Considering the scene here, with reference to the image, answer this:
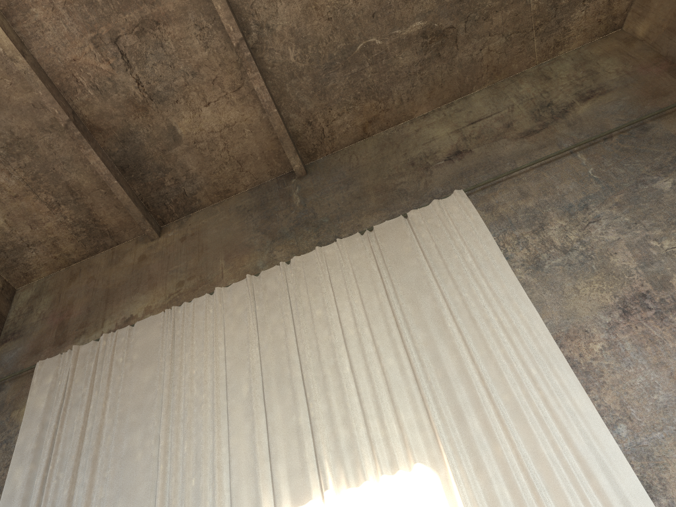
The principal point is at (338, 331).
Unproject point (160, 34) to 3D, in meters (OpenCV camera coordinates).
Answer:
(-2.87, -4.79, 9.34)

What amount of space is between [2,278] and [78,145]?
3803 mm

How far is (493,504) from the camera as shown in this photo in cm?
570

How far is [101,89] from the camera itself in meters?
9.78

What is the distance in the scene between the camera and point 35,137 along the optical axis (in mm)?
10146

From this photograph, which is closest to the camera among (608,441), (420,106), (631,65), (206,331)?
(608,441)

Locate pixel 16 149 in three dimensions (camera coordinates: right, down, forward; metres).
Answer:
(-5.67, -3.22, 10.23)

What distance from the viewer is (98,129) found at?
33.6 ft

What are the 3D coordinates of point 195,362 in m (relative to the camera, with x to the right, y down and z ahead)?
(-2.10, 0.46, 8.58)

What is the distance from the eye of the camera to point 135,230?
11.8 meters

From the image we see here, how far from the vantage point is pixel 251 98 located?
10.3m

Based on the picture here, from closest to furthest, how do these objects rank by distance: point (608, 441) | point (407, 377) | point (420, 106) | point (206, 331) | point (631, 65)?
point (608, 441)
point (407, 377)
point (206, 331)
point (631, 65)
point (420, 106)

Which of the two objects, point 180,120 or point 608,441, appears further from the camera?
point 180,120

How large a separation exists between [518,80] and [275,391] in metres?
7.42

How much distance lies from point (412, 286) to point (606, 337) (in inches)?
100

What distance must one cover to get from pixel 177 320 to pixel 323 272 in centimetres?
253

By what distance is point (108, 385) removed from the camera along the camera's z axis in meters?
8.92

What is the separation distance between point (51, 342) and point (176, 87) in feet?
16.6

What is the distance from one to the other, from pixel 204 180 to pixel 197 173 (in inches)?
7.8

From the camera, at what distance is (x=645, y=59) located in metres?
9.69

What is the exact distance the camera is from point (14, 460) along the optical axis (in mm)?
8566

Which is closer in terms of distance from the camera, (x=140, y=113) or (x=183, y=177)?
(x=140, y=113)
